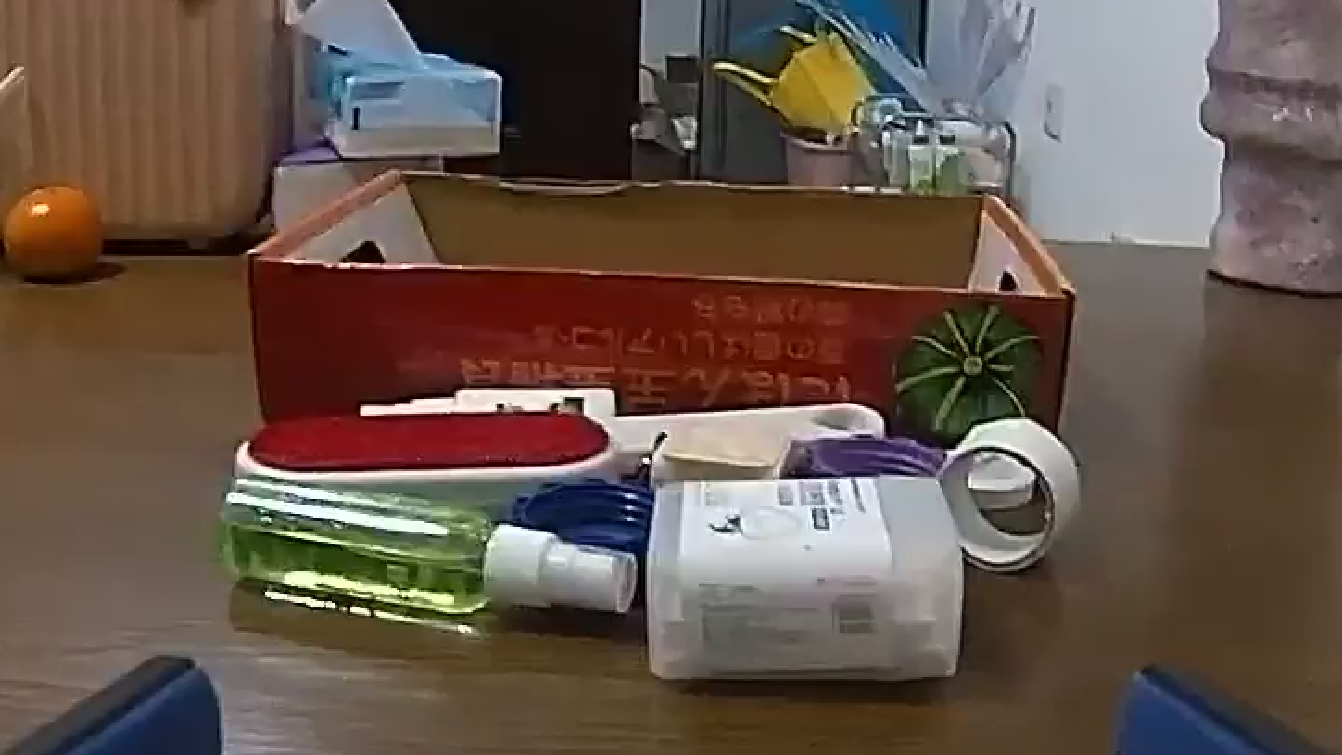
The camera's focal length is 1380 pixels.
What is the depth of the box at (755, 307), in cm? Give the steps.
Real size ≈ 32.0 cm
Opposite edges: (250, 293), (1073, 316)
Size in pixels = √((1073 - 250)² + (316 - 293)²) = 823 px
Depth = focal length × real size / size in pixels = 1380 × 32.0 / 823 = 53.7 cm
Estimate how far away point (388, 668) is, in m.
0.366
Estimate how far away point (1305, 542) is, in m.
0.456
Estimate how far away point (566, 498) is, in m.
0.438
